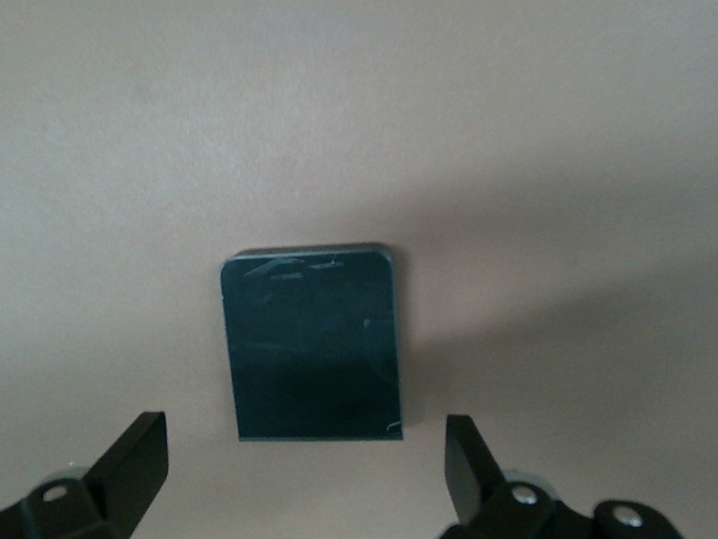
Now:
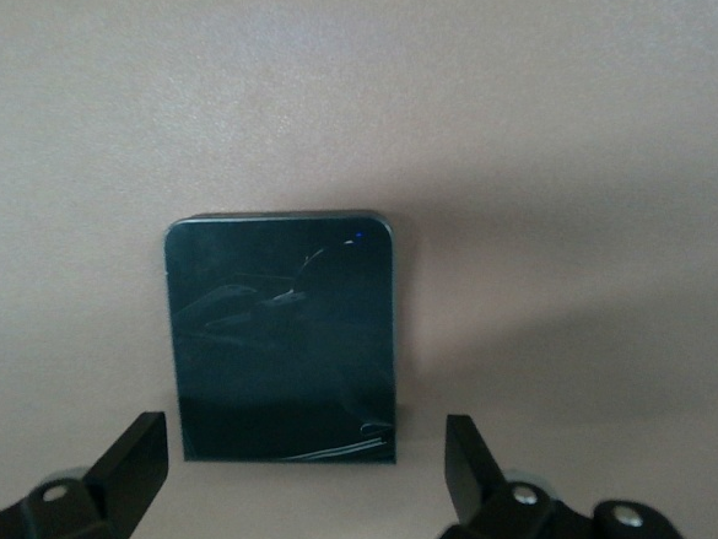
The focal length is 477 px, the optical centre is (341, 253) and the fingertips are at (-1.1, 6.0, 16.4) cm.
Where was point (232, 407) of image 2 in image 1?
[273, 397]
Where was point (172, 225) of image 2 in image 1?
[225, 261]
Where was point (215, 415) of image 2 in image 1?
[259, 405]
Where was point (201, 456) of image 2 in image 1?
[248, 436]
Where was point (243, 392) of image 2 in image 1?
[281, 386]
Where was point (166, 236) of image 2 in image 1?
[221, 269]
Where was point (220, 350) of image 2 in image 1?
[263, 354]
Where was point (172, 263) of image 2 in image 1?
[226, 290]
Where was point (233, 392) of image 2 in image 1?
[274, 386]
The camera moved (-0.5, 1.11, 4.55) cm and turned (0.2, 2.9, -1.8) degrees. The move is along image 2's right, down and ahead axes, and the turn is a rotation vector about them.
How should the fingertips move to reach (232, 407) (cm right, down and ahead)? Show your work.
Same point in image 1: (273, 397)
Lens distortion: small, but the point shifts too little to triangulate reliably
Depth ≈ 15.4 cm
Right of the camera = (x − centre x) × depth ÷ focal length = (232 − 341) × 15.4 ÷ 477 = -3.5 cm
Down from the camera = (y − centre y) × depth ÷ focal length = (407 − 253) × 15.4 ÷ 477 = 5.0 cm
From the fingertips = (right, down, depth) − fingertips = (-3.5, 5.0, 15.4) − (-1.1, 6.0, 16.4) = (-2.4, -1.0, -1.0) cm
Would closing now pinch that exact spot? maybe
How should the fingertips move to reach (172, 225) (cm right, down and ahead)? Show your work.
Same point in image 1: (225, 261)
Lens distortion: small
With the camera's turn undone = (225, 261) rotated by (-0.2, -2.9, 1.8) degrees = (199, 259)
Shift in y = 259 − 225 = 34 px
Pixels from centre = 259 − 253 = 6 px
Depth = (focal length × move down − pixels from centre × move ahead) ÷ shift = (477 × 1.11 − 6 × 4.55) ÷ 34 = (529.47 − 27.3) ÷ 34 = 502.17 ÷ 34 = 14.8 cm
Right of the camera = (x − centre x) × depth ÷ focal length = (172 − 341) × 14.8 ÷ 477 = -5.2 cm
Down from the camera = (y − centre y) × depth ÷ focal length = (225 − 253) × 14.8 ÷ 477 = -0.9 cm
From the fingertips = (right, down, depth) − fingertips = (-5.2, -0.9, 14.8) − (-1.1, 6.0, 16.4) = (-4.1, -6.9, -1.6) cm
Would closing now pinch that exact spot? no
